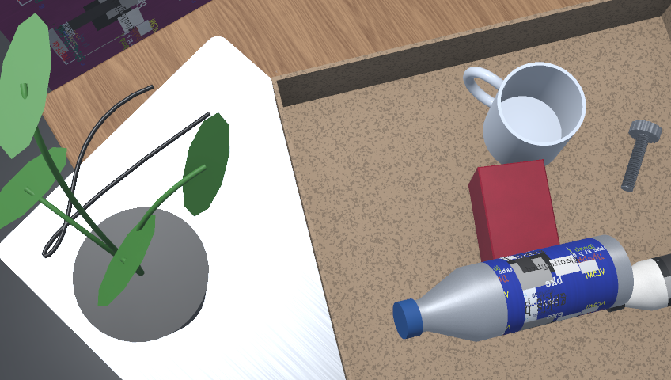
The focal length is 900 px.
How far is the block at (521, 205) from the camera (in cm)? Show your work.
Real span: about 7.4 cm
Edges: (473, 215), (551, 200)
Span in the image = sqrt((551 - 473)^2 + (215 - 200)^2) = 79 px
Distance = focal length * real span / span in the image = 900 * 7.4 / 79 = 84.3 cm
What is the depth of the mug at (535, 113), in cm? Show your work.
Real span: about 9.0 cm
Edges: (485, 117), (585, 111)
Span in the image = sqrt((585 - 485)^2 + (117 - 111)^2) = 100 px
Distance = focal length * real span / span in the image = 900 * 9.0 / 100 = 81.0 cm
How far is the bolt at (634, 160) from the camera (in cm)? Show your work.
Real span: about 6.8 cm
Edges: (625, 190), (648, 121)
Span in the image = sqrt((648 - 625)^2 + (190 - 121)^2) = 73 px
Distance = focal length * real span / span in the image = 900 * 6.8 / 73 = 83.8 cm
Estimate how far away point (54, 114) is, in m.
0.884
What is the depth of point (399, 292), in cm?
83.4
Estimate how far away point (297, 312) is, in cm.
83.2
